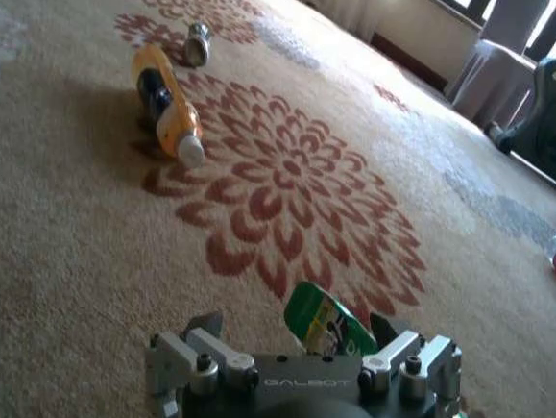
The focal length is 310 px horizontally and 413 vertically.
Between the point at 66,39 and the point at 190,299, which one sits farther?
the point at 66,39

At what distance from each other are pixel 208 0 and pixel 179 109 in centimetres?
96.1

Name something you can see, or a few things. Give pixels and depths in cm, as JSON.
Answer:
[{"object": "wrapper", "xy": [324, 325], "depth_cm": 30.7}, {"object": "small can", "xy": [197, 43], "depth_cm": 70.6}, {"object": "orange bottle", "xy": [164, 103], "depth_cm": 44.8}]

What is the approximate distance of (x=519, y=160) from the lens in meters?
2.059

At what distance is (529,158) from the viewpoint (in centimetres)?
207.3

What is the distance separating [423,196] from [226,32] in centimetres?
73.0

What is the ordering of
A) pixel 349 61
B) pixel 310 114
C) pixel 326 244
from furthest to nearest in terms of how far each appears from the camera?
1. pixel 349 61
2. pixel 310 114
3. pixel 326 244

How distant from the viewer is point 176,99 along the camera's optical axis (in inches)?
17.67

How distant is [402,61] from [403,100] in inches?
57.09

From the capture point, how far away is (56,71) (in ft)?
1.598

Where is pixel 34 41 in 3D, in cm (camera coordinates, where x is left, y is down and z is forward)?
(40.0, -20.5, 51.6)

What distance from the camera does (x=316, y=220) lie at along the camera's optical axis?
0.516 meters

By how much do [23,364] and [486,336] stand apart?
599 millimetres

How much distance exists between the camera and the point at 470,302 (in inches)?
21.71

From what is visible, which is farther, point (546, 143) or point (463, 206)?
point (546, 143)

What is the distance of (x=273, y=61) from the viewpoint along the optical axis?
105.4 centimetres

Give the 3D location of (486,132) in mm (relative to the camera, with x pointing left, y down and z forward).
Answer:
(-1511, -418, 2244)

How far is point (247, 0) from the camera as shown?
1607 millimetres
